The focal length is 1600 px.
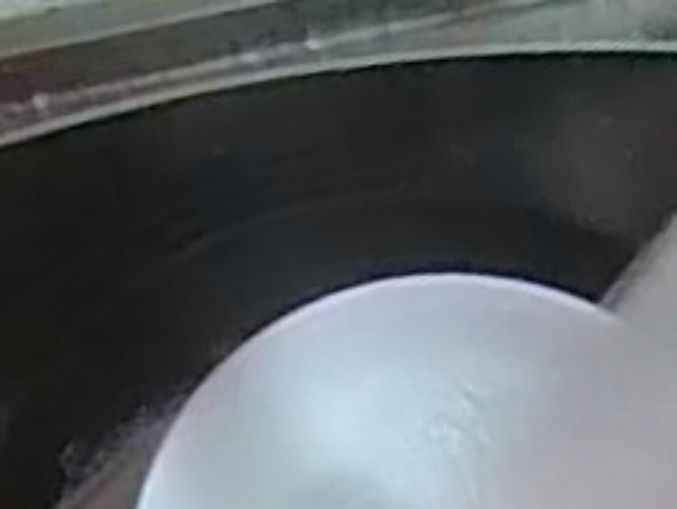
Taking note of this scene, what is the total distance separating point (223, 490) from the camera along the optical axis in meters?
0.466

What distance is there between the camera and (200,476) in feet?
1.501

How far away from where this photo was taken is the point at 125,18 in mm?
516

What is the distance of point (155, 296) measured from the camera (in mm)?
613

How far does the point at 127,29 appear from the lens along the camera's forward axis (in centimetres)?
51.6

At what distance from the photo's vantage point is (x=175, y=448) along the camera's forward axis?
1.458 ft

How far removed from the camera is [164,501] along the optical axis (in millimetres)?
437

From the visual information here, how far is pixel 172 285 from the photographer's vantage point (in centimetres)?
61.3

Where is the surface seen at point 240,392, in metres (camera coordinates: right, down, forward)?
(-0.029, 0.040, 0.465)

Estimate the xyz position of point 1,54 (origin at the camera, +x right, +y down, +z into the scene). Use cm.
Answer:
(-10.8, -6.4, 50.8)

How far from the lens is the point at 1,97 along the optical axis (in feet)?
1.671

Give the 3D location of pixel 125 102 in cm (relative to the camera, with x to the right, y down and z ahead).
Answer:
(-7.0, -4.9, 52.1)
